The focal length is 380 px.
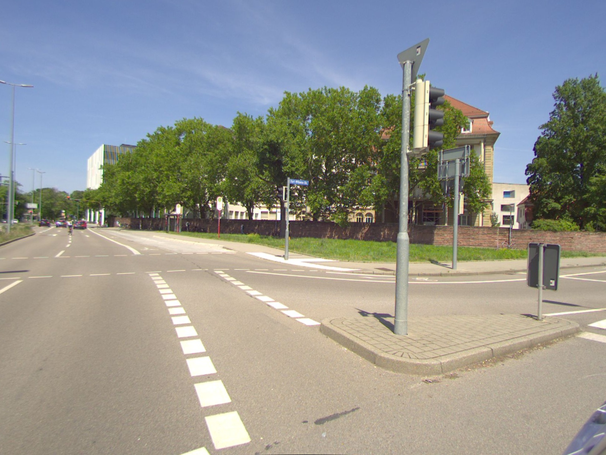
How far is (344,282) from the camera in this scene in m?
10.8

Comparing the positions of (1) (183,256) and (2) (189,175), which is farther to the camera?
(2) (189,175)

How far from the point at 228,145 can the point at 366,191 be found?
24.7 metres

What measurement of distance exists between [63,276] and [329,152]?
121 feet

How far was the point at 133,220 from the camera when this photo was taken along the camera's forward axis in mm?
79643

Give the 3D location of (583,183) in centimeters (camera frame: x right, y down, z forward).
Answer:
(3712, -555, 4923)

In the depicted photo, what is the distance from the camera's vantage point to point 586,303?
851 cm

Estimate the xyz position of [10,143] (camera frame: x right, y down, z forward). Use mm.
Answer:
(-24068, -6627, 31145)

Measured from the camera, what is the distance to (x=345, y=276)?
1233cm

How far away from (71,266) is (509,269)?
1747 centimetres

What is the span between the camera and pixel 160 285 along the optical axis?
9.08m

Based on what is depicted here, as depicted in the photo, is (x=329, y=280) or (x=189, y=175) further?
(x=189, y=175)

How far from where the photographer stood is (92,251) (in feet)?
58.9

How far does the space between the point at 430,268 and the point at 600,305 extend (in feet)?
24.0

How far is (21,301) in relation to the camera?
7049 millimetres

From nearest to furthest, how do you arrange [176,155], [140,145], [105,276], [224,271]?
1. [105,276]
2. [224,271]
3. [176,155]
4. [140,145]

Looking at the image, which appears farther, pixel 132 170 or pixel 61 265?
pixel 132 170

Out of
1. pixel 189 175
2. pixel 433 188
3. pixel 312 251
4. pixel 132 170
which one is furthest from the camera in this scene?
pixel 132 170

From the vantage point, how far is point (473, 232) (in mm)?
42294

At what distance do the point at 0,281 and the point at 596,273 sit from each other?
22149mm

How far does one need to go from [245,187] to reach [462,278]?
3910cm

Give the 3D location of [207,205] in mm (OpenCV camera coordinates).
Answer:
(-18220, -4052, 71825)

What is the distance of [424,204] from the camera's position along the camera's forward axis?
5439cm
